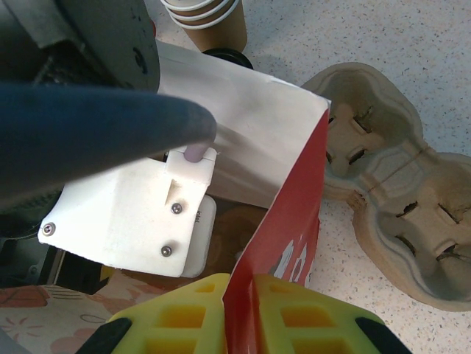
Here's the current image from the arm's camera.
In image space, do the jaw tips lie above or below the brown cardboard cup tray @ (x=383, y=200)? below
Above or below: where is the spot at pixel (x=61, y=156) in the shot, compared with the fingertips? above
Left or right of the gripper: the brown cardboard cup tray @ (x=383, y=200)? right
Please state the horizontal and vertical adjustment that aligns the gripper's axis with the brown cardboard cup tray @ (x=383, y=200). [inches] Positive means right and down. [4.5, 1.7]
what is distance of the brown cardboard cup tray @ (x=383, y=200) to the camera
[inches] 9.0
